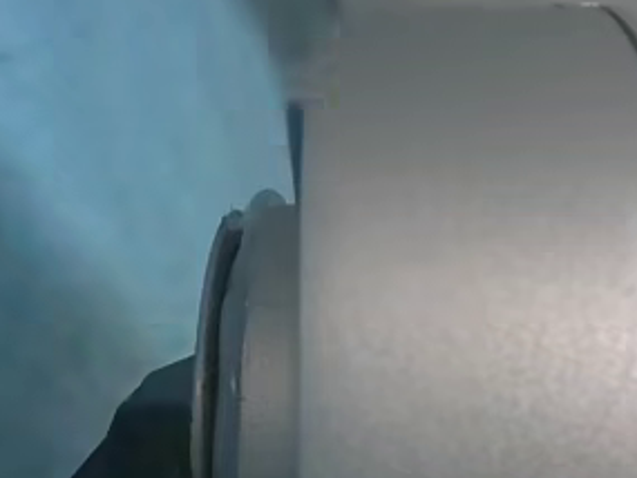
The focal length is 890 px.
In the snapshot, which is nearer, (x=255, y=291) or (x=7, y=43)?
(x=255, y=291)

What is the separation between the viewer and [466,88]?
0.076m

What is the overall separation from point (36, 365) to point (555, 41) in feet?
0.321

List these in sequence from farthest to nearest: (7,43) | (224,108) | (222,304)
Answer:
1. (224,108)
2. (7,43)
3. (222,304)

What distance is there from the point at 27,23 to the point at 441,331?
143 millimetres

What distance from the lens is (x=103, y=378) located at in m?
0.159

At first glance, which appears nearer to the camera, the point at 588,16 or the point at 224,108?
the point at 588,16

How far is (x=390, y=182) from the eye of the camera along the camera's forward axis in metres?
0.069

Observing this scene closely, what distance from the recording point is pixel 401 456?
60 mm

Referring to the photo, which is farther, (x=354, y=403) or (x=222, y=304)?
(x=222, y=304)

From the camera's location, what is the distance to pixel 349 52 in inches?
3.16

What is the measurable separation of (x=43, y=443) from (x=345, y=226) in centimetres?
8.7

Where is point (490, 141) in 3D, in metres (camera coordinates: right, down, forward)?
(0.014, -0.008, 0.071)

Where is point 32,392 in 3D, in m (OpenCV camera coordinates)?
(-0.045, 0.024, 0.137)

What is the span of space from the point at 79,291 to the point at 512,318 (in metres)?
0.114

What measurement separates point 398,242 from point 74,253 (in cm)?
11.1

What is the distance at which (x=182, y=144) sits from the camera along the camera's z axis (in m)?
0.243

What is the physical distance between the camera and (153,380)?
9.0 cm

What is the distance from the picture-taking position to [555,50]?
8.0 cm

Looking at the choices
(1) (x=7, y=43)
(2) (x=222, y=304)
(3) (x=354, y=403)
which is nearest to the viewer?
(3) (x=354, y=403)

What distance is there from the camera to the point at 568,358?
0.203 feet

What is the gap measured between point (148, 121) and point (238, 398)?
162 millimetres

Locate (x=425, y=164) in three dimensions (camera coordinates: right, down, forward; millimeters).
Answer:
(9, -6, 70)
